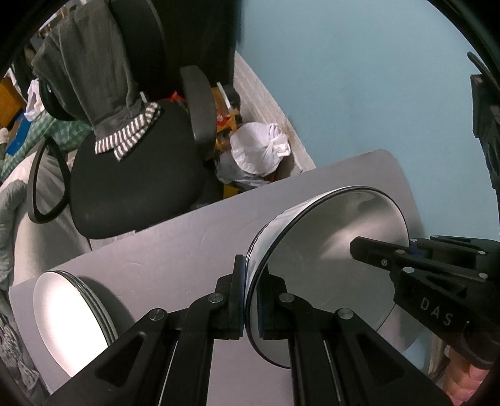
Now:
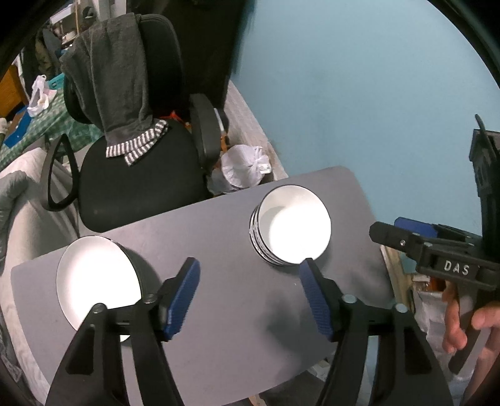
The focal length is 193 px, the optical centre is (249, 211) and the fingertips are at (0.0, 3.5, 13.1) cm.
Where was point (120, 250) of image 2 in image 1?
[77, 291]
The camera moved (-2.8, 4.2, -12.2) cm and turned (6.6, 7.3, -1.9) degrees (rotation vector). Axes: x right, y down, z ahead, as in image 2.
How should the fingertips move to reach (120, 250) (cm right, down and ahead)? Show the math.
In image 1: (77, 291)
Lens distortion: too large to triangulate
Depth: about 22.3 cm
Right of the camera: about -18.0 cm
Down from the camera: about 5.6 cm
Offset = (right, down, depth) - fingertips = (-18.0, 5.6, 22.3) - (0.0, 3.5, 13.1) = (-18.0, 2.1, 9.2) cm
Between the fingers? no
